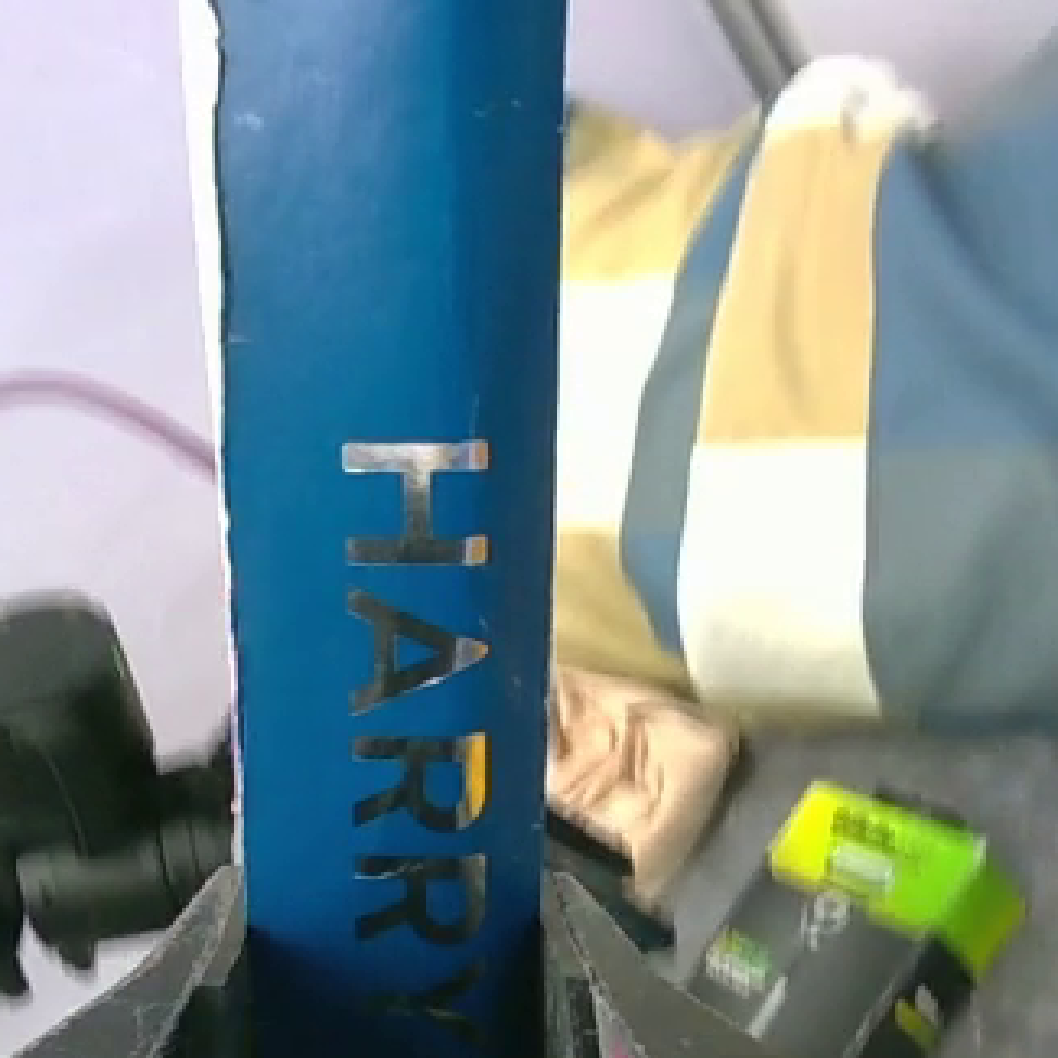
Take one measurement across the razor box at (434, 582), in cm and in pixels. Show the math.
Actual size: about 2.8 cm
Edges: (229, 582), (548, 582)
Size in pixels = 548 - 229 = 319 px
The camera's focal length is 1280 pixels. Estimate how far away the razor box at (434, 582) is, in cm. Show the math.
Depth = focal length * actual size / size in pixels = 1280 * 2.8 / 319 = 11.2 cm
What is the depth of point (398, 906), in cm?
12.1
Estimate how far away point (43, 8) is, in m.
0.671
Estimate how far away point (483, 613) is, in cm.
11.3
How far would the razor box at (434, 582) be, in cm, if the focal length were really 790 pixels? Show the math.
Depth = focal length * actual size / size in pixels = 790 * 2.8 / 319 = 6.9 cm
